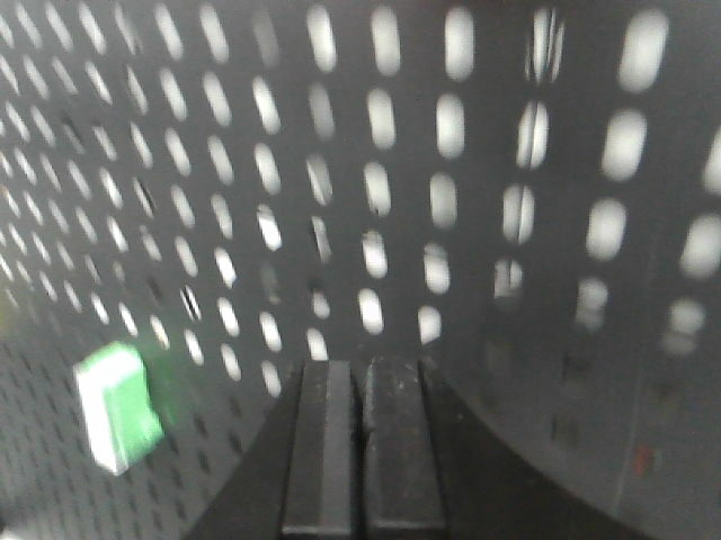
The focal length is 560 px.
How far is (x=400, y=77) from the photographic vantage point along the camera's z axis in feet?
0.411

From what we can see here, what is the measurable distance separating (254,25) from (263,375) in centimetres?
10.1

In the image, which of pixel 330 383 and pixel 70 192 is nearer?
pixel 330 383

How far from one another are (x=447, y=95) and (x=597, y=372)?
0.068 m

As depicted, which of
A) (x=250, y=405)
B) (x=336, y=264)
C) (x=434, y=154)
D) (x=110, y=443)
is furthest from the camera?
(x=110, y=443)

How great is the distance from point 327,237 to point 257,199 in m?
0.024

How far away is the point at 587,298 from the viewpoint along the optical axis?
117 millimetres

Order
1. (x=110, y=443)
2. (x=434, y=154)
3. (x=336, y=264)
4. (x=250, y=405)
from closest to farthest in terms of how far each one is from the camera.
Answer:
1. (x=434, y=154)
2. (x=336, y=264)
3. (x=250, y=405)
4. (x=110, y=443)

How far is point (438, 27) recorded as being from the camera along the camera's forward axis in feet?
0.388

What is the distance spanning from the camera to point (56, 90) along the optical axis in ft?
0.607

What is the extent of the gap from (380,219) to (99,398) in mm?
129

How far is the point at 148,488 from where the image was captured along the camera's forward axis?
0.740ft

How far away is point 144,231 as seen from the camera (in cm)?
18.2

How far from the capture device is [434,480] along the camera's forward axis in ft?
0.231

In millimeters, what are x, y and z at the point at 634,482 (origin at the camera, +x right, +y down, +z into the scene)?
(60, 51, 122)

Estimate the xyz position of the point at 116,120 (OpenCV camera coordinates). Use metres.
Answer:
(-0.075, -0.040, 0.174)

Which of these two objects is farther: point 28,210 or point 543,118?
point 28,210

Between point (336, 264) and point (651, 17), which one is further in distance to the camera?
point (336, 264)

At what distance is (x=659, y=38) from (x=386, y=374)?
0.077 metres

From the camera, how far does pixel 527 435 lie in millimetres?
134

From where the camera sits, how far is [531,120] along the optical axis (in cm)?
11.4

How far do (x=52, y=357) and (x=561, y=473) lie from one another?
20.5cm

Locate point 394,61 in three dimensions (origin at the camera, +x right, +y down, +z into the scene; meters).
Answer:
(0.008, -0.043, 0.125)
